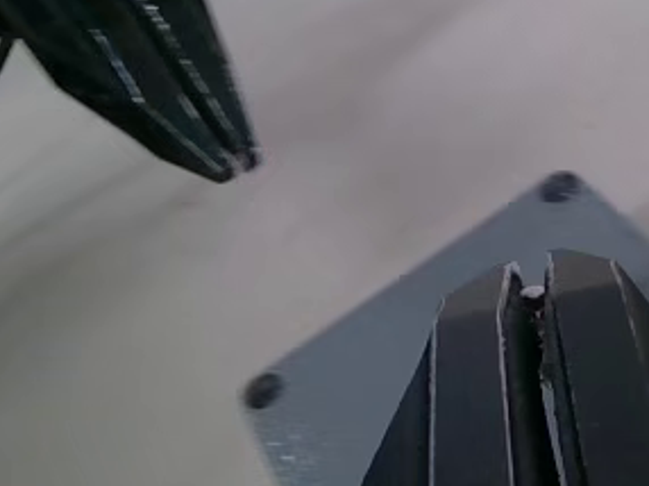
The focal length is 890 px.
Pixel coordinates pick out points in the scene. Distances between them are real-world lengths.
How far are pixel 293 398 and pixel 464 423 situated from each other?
69 millimetres

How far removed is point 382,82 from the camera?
271 mm

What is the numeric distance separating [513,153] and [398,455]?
172mm

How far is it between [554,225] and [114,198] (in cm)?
16.5

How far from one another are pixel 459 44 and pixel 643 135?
0.07 metres

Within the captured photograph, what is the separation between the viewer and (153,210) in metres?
0.26

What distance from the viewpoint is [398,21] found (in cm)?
29.1

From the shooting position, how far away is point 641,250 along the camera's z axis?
0.444ft

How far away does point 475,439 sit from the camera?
2.64 inches

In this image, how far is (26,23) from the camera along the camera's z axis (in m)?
0.16

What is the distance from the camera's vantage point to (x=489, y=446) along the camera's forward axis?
0.07 meters

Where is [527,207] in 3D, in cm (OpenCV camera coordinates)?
(3.5, -0.6, 14.9)

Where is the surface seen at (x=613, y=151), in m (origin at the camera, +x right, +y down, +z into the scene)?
(0.074, -0.024, 0.221)

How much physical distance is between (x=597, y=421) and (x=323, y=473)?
0.07 meters

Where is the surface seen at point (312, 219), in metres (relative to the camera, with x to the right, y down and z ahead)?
(-0.003, -0.006, 0.238)

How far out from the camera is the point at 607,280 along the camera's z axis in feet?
0.25

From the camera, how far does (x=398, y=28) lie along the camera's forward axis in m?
0.29
